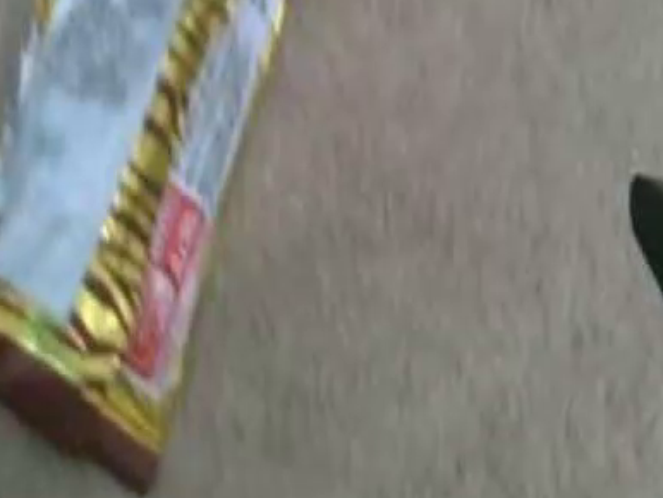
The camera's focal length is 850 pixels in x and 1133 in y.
distance between the point at <617, 67> and the yellow-black snack wrapper at <177, 36> = 14 centimetres
depth to the point at <617, 67> = 27 centimetres
which farther the yellow-black snack wrapper at <177, 36> or the point at <615, 466> = the point at <615, 466>
the point at <217, 88> → the point at <631, 95> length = 13 centimetres
